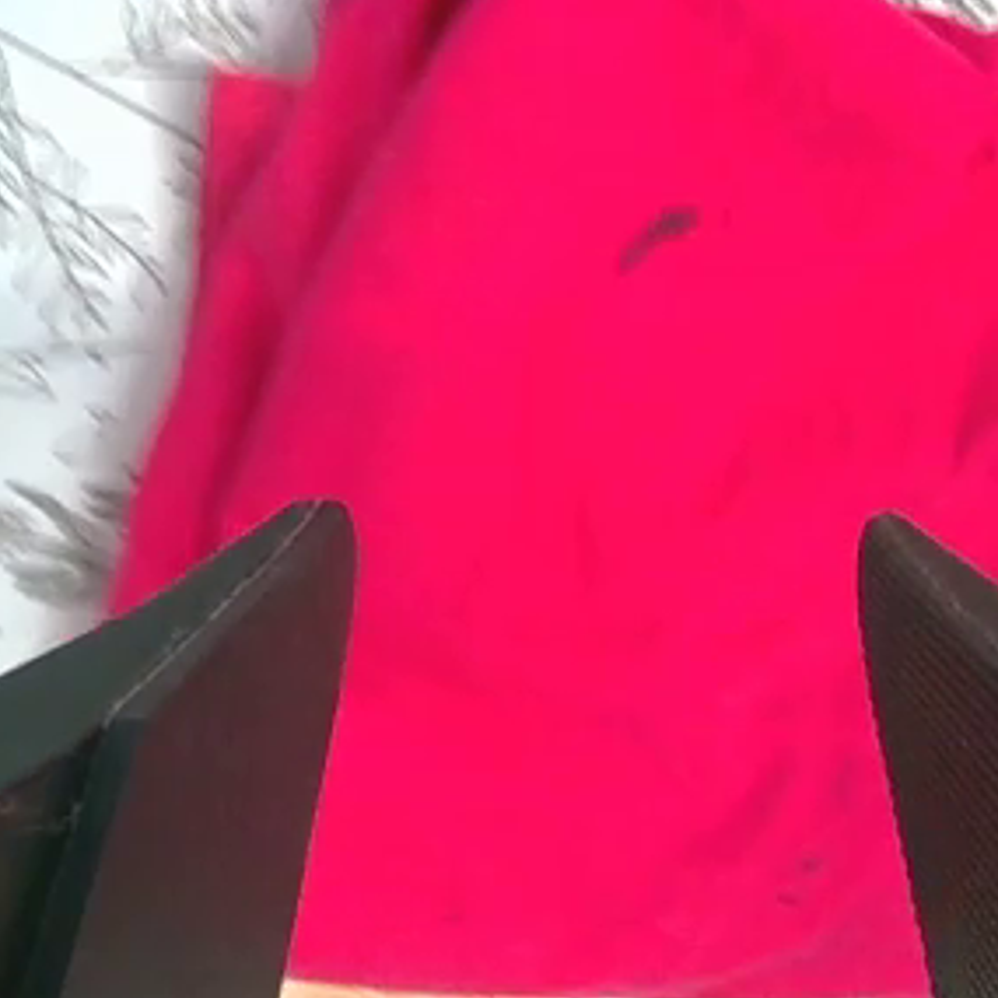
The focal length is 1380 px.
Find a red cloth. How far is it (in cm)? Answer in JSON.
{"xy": [646, 257], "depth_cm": 24.3}
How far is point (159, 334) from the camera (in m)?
0.246
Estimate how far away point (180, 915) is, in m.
0.093
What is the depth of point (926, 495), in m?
0.277
